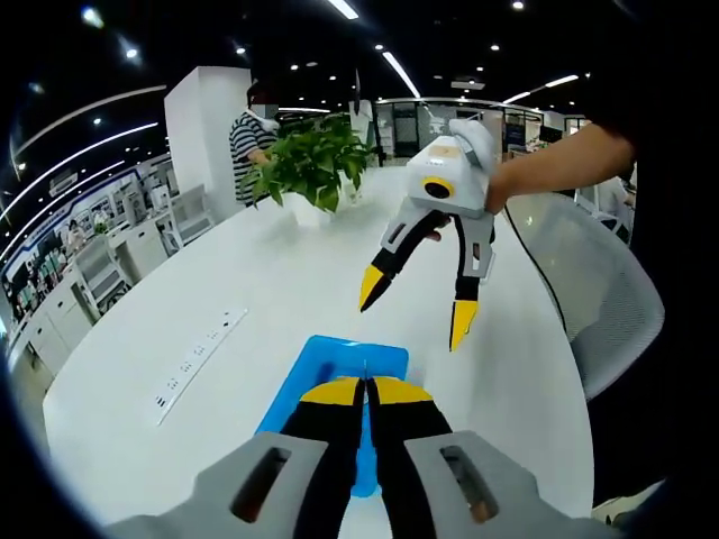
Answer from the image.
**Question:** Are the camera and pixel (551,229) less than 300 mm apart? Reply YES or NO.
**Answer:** NO

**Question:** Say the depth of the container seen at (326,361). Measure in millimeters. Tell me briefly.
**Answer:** About 294 mm from the camera.

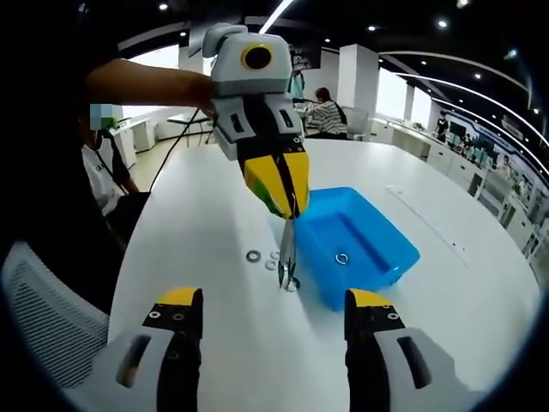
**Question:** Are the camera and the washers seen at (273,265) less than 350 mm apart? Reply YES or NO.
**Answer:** YES

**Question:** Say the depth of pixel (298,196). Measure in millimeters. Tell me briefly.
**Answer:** About 126 mm from the camera.

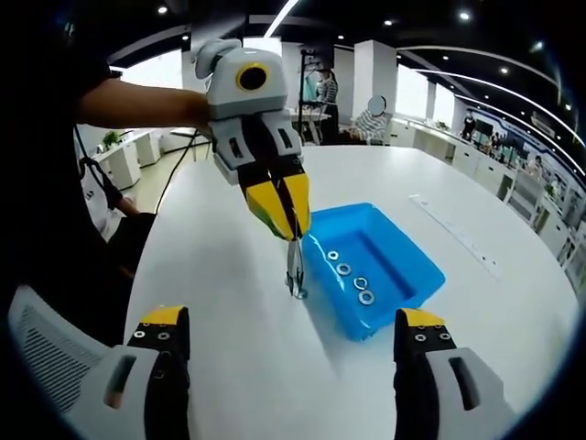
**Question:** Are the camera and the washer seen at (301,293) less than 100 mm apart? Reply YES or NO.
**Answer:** NO

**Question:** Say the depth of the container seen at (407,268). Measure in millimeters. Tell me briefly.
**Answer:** About 214 mm from the camera.

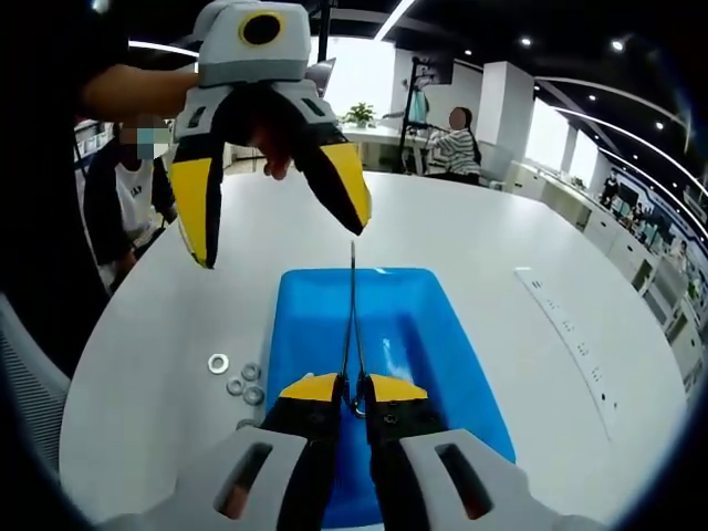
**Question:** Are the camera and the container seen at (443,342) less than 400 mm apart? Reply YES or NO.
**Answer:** YES

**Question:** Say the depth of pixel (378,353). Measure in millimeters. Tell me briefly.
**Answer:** About 180 mm from the camera.

